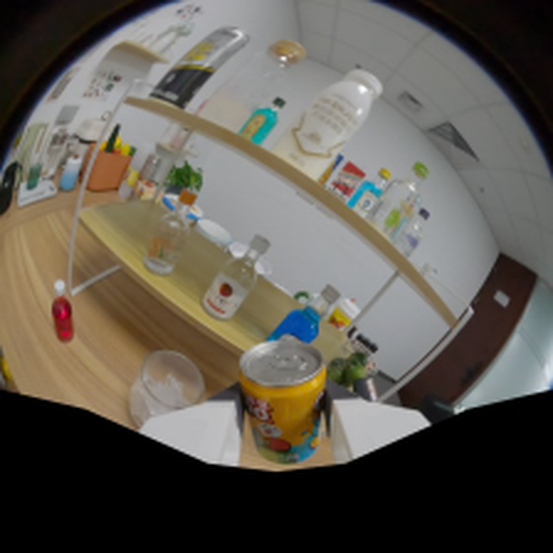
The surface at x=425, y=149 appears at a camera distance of 59 inches.
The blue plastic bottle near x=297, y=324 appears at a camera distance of 9 inches.
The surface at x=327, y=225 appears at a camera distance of 75 inches.
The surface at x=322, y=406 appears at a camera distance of 4 inches.
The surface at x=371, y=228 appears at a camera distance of 6 inches.
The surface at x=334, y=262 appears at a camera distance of 80 inches.
